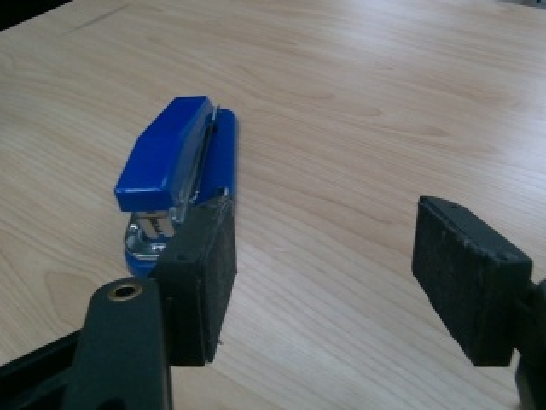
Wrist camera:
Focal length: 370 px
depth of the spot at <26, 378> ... 6 centimetres
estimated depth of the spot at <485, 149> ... 24 centimetres
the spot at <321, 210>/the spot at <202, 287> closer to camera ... The spot at <202, 287>
